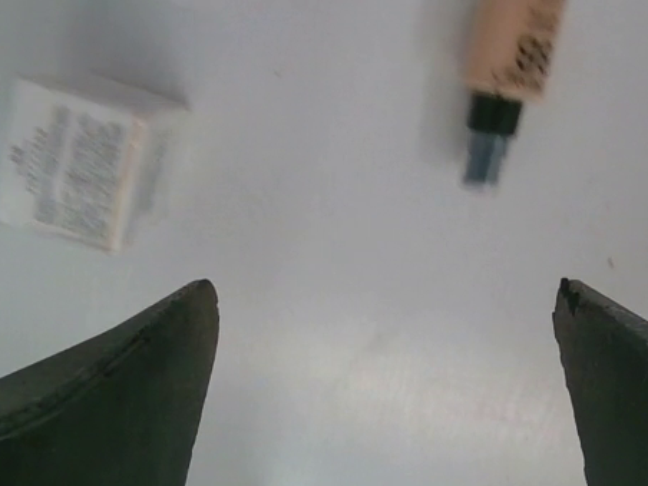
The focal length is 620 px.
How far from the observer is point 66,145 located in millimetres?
234

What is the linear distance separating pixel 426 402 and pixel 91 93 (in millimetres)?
214

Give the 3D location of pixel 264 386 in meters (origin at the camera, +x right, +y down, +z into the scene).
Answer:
(-0.029, 0.073, 0.323)

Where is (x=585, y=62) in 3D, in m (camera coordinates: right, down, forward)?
(0.119, -0.082, 0.266)

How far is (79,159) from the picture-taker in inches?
9.24

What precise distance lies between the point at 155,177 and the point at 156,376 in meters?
0.166

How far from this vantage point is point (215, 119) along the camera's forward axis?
0.284 m

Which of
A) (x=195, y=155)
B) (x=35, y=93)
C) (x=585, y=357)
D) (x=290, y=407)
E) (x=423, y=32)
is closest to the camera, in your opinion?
(x=585, y=357)

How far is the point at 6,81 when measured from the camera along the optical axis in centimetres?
28.4

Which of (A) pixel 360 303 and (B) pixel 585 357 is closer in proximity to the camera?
(B) pixel 585 357

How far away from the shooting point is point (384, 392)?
32.1cm

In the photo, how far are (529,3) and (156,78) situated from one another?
0.534 ft

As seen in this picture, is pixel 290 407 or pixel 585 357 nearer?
pixel 585 357

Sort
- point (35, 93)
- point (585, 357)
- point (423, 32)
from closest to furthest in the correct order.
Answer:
point (585, 357)
point (35, 93)
point (423, 32)

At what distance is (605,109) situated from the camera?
27.2 cm

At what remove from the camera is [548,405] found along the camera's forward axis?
318mm

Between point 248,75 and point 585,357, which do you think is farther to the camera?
point 248,75

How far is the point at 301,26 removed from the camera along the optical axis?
0.885ft

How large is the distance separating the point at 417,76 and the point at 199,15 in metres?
0.099

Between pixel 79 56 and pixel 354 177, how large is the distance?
0.433 ft

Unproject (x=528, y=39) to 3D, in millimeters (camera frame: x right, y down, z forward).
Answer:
(81, -80, 233)

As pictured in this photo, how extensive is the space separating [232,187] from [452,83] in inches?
4.40

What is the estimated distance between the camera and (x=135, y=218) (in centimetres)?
25.5
